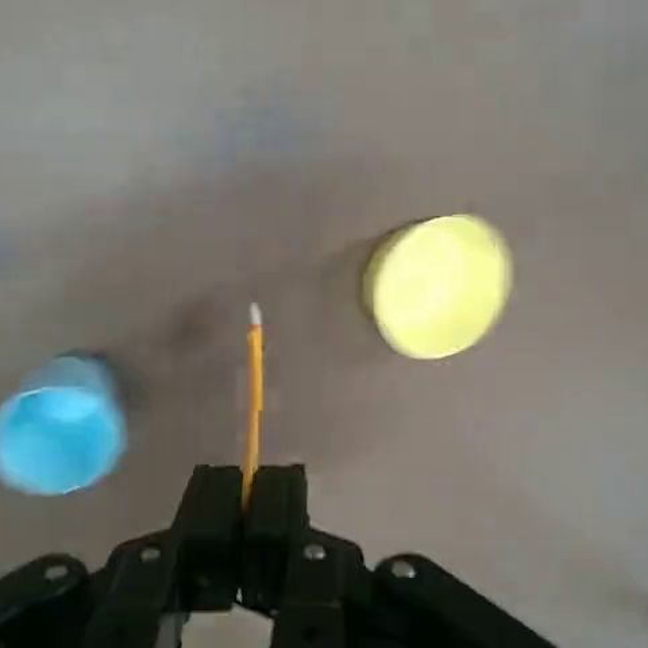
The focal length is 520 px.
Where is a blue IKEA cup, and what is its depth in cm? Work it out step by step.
Pixel: (54, 439)
Endpoints: (35, 370), (69, 491)
Size in the image = sqrt((69 - 35)**2 + (491 - 370)**2) = 126 px
Physical size ~ 8.6 cm
Distance from the camera = focal length * physical size / size in the image = 520 * 8.6 / 126 = 35.5 cm
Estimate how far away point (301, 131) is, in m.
0.395
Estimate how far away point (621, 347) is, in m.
0.569
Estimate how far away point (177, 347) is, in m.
0.418
